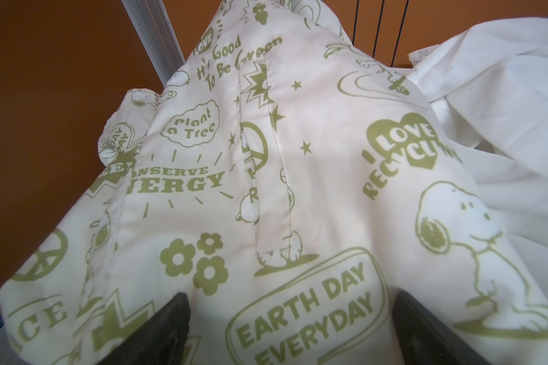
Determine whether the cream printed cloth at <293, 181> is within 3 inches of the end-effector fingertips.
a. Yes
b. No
a.
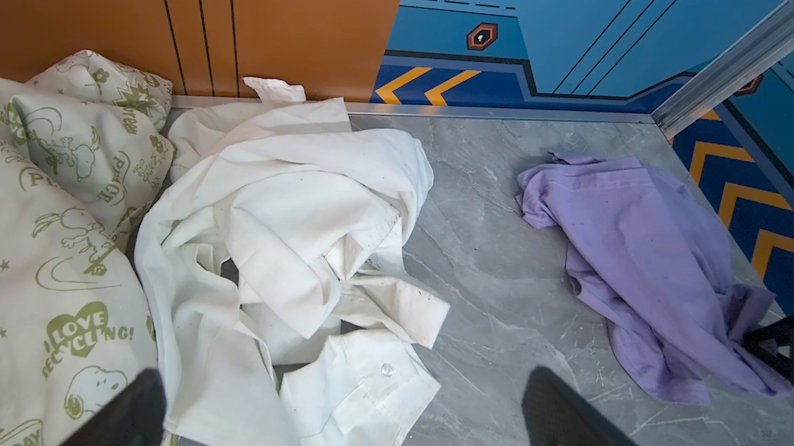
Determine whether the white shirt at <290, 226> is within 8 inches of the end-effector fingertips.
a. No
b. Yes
a.
